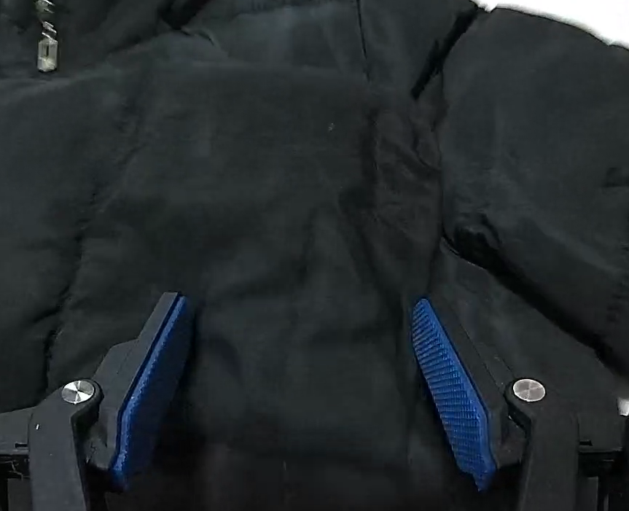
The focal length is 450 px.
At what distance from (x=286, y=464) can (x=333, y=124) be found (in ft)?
0.314

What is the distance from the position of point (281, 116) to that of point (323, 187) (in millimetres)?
27

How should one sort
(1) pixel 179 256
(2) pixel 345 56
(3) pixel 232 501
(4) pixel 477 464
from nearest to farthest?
(4) pixel 477 464 → (3) pixel 232 501 → (1) pixel 179 256 → (2) pixel 345 56

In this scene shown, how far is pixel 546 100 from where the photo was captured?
0.433 feet

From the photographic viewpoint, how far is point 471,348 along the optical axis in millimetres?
90

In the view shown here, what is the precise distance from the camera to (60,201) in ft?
0.399

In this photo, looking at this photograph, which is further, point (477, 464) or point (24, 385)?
point (24, 385)

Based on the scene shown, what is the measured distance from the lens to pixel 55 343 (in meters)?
0.109

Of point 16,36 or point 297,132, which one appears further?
point 16,36

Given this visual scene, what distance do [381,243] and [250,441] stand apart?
6.2 cm

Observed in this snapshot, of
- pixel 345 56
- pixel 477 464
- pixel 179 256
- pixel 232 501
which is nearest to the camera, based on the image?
pixel 477 464

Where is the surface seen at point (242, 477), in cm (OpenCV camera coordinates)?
(-1.7, 5.5, 9.8)

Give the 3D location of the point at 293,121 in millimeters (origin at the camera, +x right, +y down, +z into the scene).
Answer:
(-6, -40, 129)

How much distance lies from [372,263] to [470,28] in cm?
11.3

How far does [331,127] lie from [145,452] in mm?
100

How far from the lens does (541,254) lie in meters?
0.114

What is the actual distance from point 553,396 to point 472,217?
0.064 m

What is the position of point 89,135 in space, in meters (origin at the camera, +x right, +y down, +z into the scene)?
(-0.074, -0.037, 0.129)

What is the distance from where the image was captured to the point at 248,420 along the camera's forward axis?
0.335 ft

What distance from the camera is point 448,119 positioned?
0.140 meters

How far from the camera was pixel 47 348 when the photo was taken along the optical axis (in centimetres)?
10.8

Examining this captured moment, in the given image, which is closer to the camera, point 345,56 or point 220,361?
point 220,361

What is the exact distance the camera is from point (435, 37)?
0.156m
